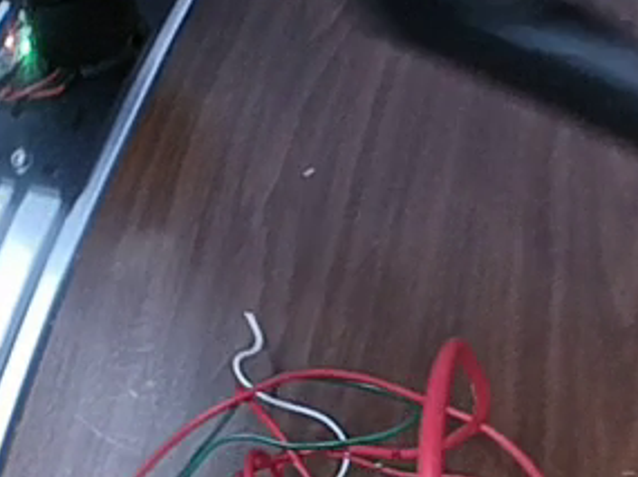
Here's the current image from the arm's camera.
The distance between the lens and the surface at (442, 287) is 0.364 m.
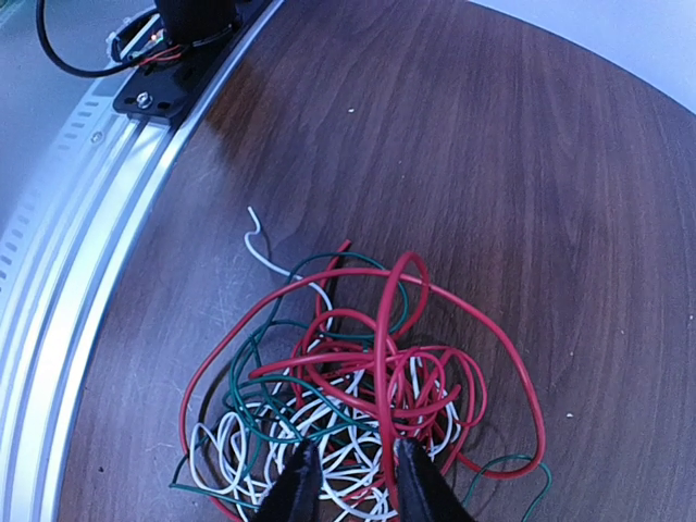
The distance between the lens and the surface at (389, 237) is 0.215 m.
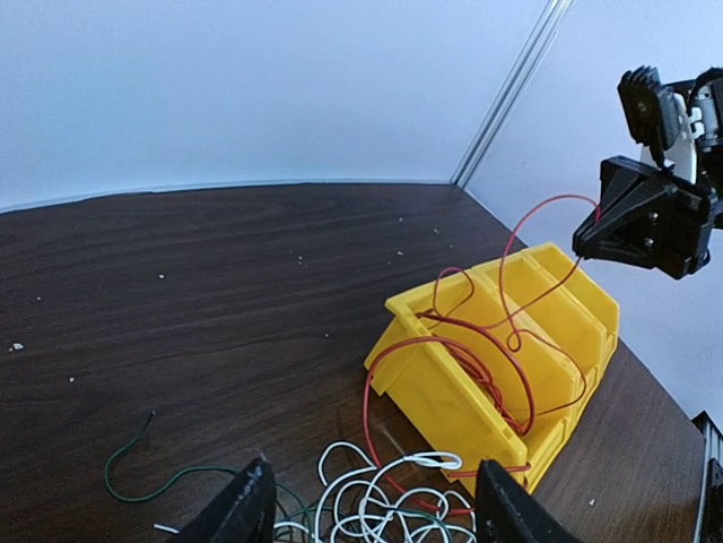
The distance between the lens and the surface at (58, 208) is 0.293 m.
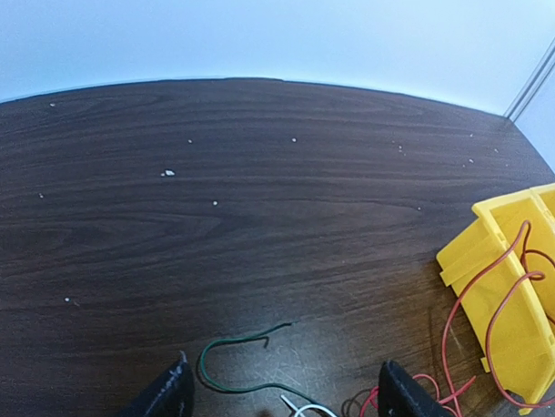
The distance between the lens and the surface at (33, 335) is 0.156 m.
